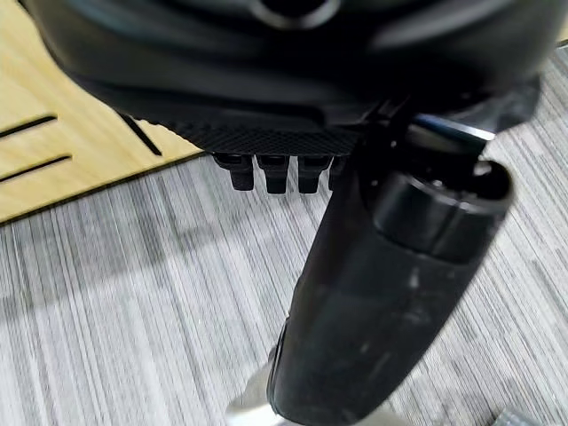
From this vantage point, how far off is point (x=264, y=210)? around 66.2 cm
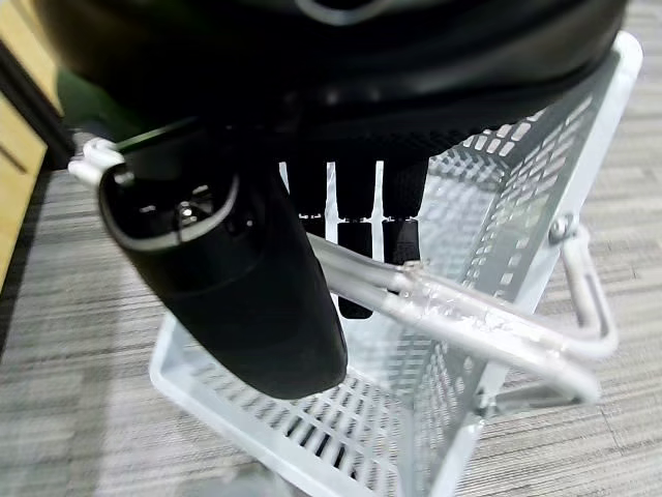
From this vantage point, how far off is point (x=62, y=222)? around 78.2 cm
